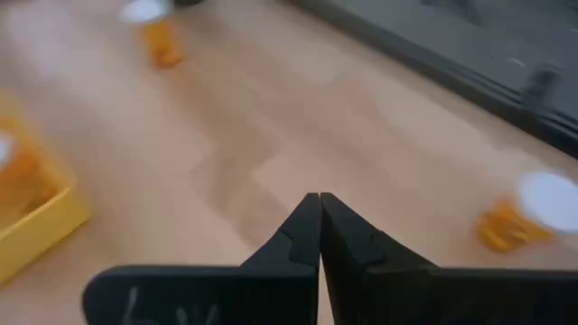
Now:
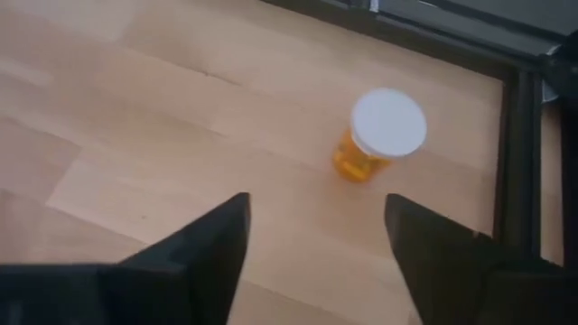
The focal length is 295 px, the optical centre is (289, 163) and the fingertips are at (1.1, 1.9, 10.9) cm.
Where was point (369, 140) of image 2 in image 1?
[542, 213]
